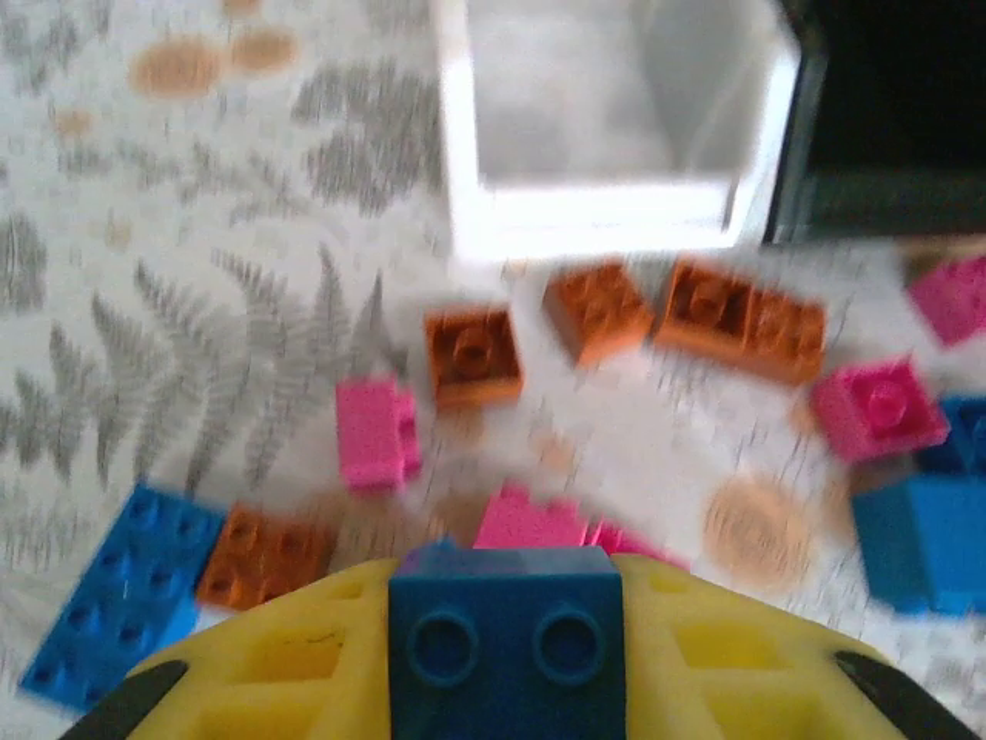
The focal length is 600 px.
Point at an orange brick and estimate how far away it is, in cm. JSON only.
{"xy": [596, 309], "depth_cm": 22.4}
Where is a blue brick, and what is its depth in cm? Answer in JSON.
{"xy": [504, 639], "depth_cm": 7.0}
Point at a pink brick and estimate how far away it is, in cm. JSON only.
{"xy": [375, 412], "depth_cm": 19.2}
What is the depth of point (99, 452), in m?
0.21
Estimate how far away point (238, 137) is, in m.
0.27
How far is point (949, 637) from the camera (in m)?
0.21
